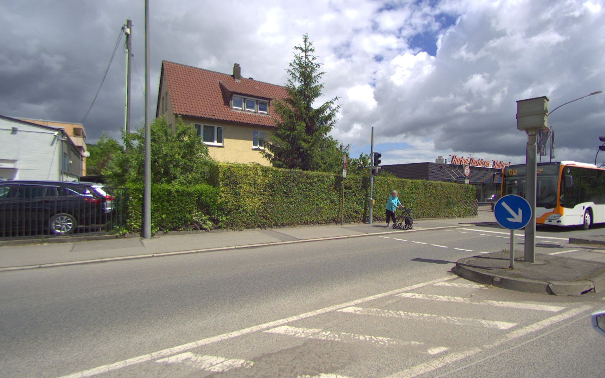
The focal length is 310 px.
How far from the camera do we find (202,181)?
481 inches

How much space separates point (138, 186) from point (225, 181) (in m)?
2.59

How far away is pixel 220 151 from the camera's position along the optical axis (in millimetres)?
23410

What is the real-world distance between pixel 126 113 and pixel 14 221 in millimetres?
4200

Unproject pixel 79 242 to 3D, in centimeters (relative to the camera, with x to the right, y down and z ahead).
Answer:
(-566, 123, 782)

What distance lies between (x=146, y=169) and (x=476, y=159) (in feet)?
116

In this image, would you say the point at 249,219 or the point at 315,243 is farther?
the point at 249,219

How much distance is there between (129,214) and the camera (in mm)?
8842

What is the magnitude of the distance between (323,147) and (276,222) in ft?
21.1

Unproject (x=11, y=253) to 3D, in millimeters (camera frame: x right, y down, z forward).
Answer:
(-6294, 1277, 6664)

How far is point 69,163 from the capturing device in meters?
30.8

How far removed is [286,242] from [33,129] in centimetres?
2529

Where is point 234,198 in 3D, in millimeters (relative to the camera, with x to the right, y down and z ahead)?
(-2389, 236, 10567)

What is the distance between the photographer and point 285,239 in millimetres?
9364

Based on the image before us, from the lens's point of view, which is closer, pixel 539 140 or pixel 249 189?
pixel 249 189

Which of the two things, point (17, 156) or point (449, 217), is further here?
point (17, 156)

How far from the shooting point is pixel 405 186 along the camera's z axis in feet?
52.2

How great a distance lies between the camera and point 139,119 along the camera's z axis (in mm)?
9597

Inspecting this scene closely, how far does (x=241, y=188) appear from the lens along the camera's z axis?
10629 mm

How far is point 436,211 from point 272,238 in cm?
1185

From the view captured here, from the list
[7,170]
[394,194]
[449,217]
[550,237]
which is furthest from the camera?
[7,170]

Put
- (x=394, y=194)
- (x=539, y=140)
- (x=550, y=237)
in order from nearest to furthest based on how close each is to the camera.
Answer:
1. (x=550, y=237)
2. (x=394, y=194)
3. (x=539, y=140)

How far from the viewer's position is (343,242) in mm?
8824
